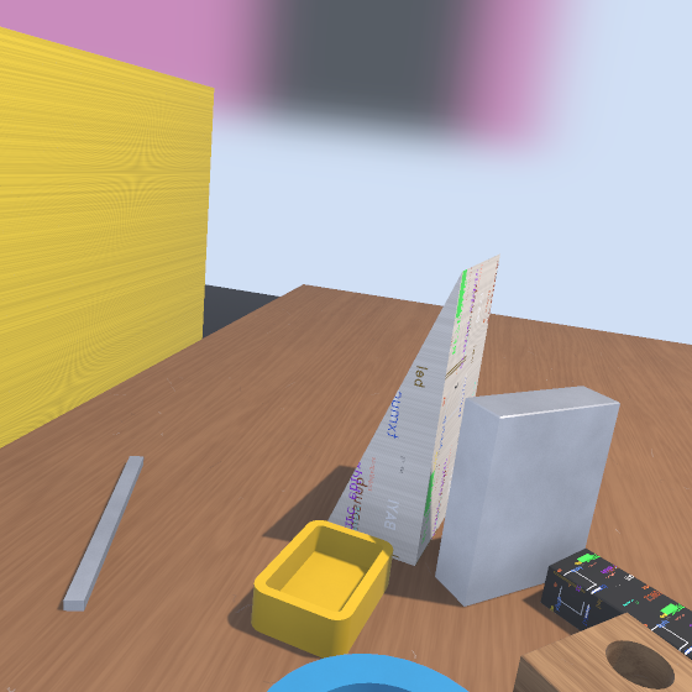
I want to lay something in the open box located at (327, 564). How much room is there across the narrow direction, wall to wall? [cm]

4.4 cm

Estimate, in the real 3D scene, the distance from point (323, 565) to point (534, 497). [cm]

13.2 cm

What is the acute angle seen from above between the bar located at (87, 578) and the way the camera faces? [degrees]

8 degrees

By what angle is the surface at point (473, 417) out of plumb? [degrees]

0 degrees

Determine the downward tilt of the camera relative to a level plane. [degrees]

16 degrees

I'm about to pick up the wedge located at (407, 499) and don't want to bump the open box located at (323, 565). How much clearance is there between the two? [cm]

2.0 cm

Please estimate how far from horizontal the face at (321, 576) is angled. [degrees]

0 degrees

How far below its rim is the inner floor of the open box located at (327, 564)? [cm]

1.8 cm

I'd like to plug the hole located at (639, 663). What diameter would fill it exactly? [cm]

3.0 cm

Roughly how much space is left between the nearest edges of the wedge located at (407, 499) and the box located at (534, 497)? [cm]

1.5 cm

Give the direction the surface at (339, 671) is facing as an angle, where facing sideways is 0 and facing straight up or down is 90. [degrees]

90 degrees

